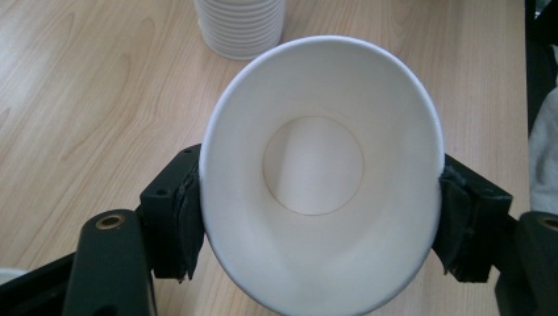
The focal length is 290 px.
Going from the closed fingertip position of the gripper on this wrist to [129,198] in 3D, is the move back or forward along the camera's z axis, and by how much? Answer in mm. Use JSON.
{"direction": "forward", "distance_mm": 88}

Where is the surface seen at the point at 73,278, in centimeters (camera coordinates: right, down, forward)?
(-3.7, 2.2, 5.1)

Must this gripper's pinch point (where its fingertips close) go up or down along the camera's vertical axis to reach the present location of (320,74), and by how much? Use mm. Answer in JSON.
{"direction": "up", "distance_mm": 36}

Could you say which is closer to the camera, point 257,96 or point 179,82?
point 257,96

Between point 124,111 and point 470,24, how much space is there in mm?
332

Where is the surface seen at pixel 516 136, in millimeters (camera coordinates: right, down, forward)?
(206, -19, 245)

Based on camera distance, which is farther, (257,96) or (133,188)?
(133,188)

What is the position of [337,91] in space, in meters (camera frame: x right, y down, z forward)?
(0.021, -0.025, 0.105)

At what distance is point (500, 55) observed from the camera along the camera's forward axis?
10.75 inches

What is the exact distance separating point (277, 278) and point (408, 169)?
5.4 centimetres

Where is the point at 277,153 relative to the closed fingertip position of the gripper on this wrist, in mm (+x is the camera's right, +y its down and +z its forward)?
(-11, -10, 25)

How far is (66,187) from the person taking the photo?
7.88 inches

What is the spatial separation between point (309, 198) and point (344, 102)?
51 millimetres

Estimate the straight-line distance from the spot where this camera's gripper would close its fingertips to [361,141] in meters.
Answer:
0.03

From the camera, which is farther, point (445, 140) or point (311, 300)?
point (445, 140)

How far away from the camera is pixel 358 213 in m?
0.12

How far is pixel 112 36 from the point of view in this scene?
0.24 m

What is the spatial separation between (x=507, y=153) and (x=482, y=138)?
23mm

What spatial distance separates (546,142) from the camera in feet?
0.81

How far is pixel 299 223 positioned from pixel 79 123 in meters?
0.19

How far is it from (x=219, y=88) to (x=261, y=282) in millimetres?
186

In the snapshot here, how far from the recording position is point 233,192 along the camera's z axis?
0.10 meters

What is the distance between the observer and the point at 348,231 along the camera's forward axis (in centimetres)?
10.9

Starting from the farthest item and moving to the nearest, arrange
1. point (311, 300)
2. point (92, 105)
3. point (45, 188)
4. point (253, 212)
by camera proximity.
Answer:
point (92, 105)
point (45, 188)
point (253, 212)
point (311, 300)

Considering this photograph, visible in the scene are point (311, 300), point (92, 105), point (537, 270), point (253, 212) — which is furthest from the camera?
point (92, 105)

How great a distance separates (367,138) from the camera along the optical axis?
119 millimetres

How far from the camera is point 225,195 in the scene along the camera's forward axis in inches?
3.63
